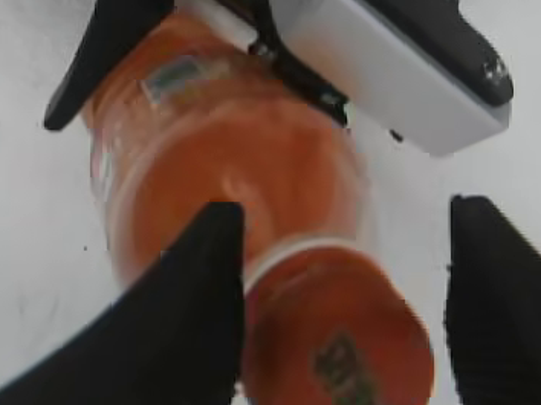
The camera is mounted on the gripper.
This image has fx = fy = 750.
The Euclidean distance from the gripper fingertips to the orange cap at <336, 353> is 1.7cm.
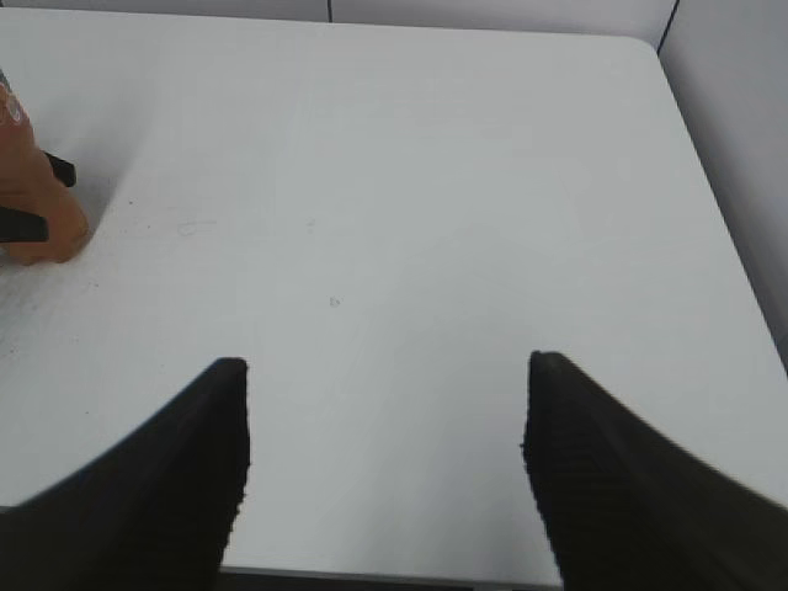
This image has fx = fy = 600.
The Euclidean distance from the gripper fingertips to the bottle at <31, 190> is 40.1cm.
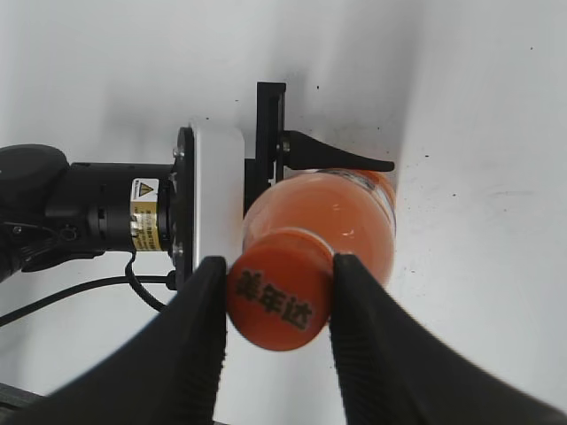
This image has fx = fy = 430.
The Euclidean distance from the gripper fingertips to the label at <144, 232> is 15.6cm.
